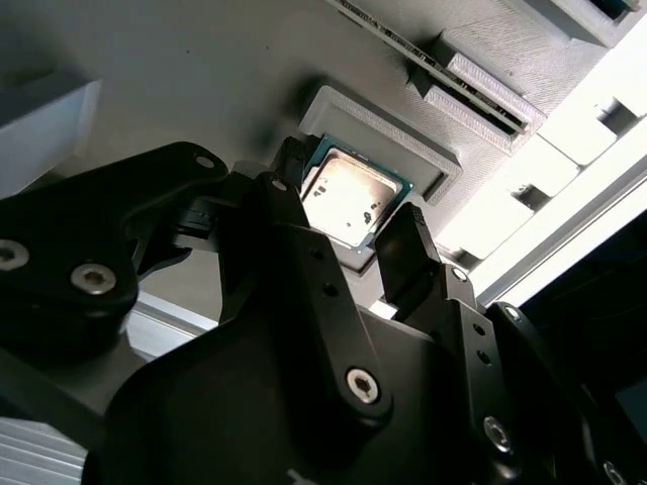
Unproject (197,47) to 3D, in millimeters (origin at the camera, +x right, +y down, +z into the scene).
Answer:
(-41, -64, 132)

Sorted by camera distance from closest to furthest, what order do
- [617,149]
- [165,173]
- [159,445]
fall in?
[159,445] → [165,173] → [617,149]

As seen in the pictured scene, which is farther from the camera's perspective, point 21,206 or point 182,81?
point 182,81

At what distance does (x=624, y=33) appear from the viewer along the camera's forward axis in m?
0.109

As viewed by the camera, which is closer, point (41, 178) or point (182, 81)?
point (182, 81)

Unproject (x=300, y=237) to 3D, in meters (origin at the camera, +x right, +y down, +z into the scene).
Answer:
(-0.005, -0.001, 0.093)

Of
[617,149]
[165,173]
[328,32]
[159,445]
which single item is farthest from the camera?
[617,149]

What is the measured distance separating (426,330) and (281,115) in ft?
0.292

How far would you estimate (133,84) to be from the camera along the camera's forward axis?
0.139 m

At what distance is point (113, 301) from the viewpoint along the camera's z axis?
0.210 ft

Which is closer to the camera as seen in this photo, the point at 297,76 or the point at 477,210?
the point at 297,76

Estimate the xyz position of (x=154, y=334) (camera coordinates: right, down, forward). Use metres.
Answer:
(-0.096, 0.054, 0.228)

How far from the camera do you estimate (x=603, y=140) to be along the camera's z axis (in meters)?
0.152

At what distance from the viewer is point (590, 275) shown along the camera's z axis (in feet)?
3.960

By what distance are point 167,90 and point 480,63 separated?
107 millimetres

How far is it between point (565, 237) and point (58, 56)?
0.697 feet

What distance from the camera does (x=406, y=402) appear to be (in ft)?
0.248

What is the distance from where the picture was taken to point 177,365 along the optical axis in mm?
64

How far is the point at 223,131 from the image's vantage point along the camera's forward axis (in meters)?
0.148

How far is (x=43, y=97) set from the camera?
0.121 metres

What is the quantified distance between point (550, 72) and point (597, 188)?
0.199ft

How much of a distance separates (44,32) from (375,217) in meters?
0.129

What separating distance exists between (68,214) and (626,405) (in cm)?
133.2
